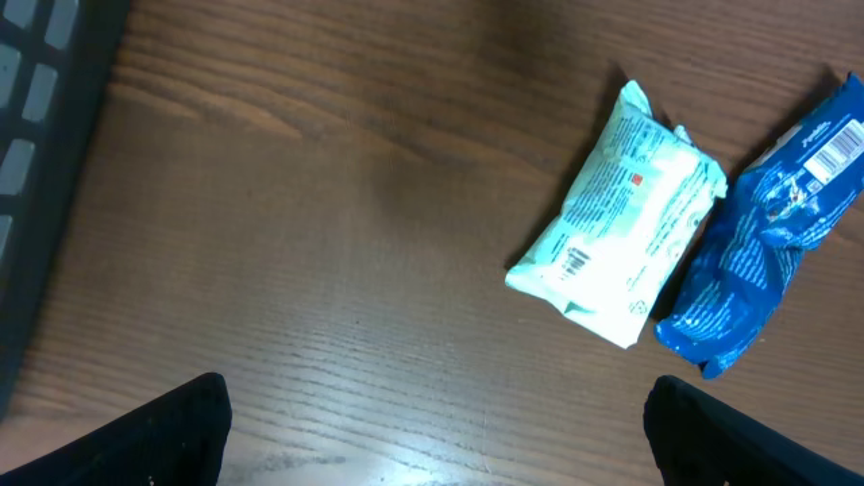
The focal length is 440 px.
What is the forward (approach-axis) distance from the jaw tips to the blue packet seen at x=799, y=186 in inches? Format: JSON
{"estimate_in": 6.4}
Determine whether the blue packet is positioned to the right of the gripper in the frame. Format: JSON
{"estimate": true}
